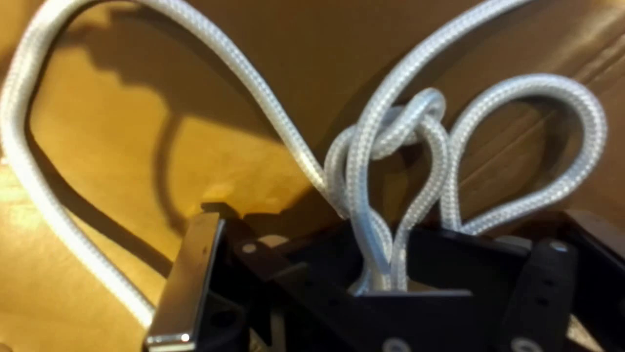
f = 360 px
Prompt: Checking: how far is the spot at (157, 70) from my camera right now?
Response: 0.121m.

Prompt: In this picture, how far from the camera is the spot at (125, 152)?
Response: 0.128m.

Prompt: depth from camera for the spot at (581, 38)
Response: 0.118m.

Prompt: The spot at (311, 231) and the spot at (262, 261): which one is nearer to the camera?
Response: The spot at (262, 261).

